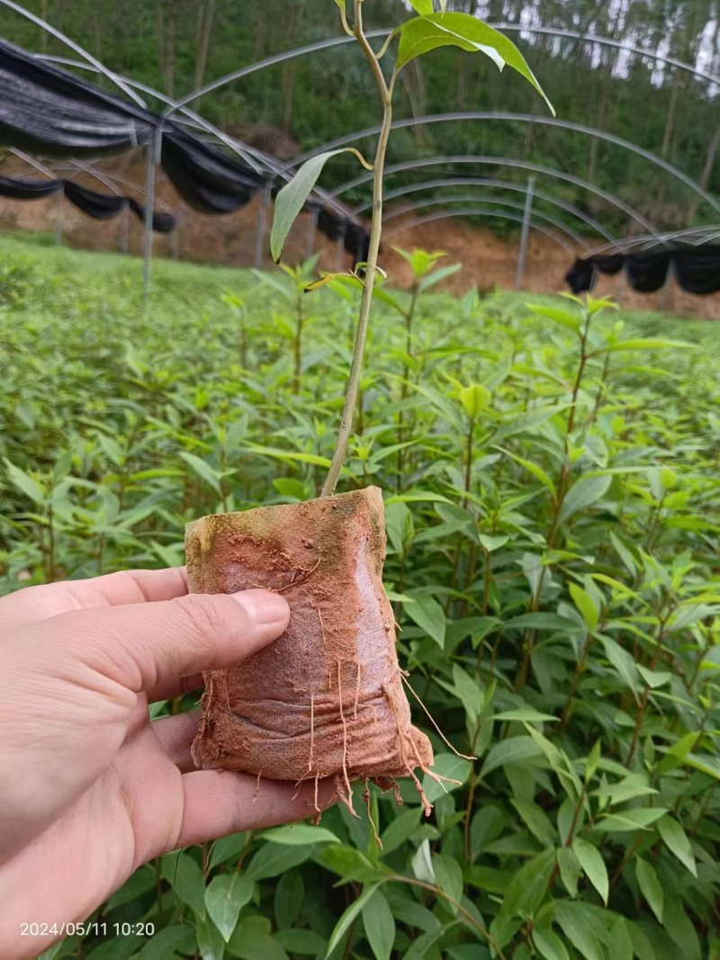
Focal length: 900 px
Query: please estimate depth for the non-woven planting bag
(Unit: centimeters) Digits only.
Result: 29.6
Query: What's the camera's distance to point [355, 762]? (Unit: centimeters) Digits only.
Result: 29.2
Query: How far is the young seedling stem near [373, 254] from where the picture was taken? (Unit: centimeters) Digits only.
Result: 28.9
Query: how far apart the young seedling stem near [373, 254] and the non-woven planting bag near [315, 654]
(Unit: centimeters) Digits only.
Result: 13.2
